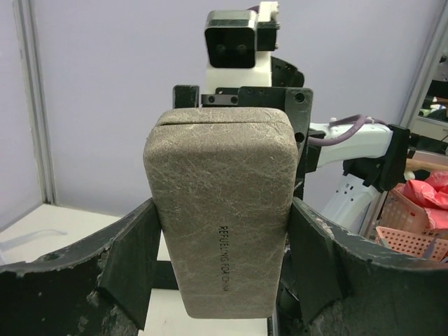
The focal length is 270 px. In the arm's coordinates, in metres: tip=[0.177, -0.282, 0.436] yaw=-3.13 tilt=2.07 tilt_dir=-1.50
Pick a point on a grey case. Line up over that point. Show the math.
Grey case: pixel (221, 164)
Where the gripper would land: (211, 308)
Offset right in the picture ≈ -0.003 m
Offset up in the picture ≈ -0.029 m, after correcting for the viewing angle (in raw pixels, the point is above the landing spot)
Picture right, in the arm's axes = (cos(yaw), sin(yaw)) = (cos(-3.13), sin(-3.13)) = (-1.000, -0.012)
Picture up, in the arm's axes = (-sin(yaw), cos(yaw)) = (0.012, -1.000)
Move = offset right × picture right + offset up × picture up = -0.003 × (-1.000, -0.012) + (-0.029) × (0.012, -1.000) = (0.003, 0.029) m
New position = tip + move = (0.177, -0.282) + (0.003, 0.029) = (0.180, -0.253) m
Length of the move = √(0.003² + 0.029²) = 0.029 m
Lined up already (within 0.02 m)? 0.029 ≥ 0.02, so no
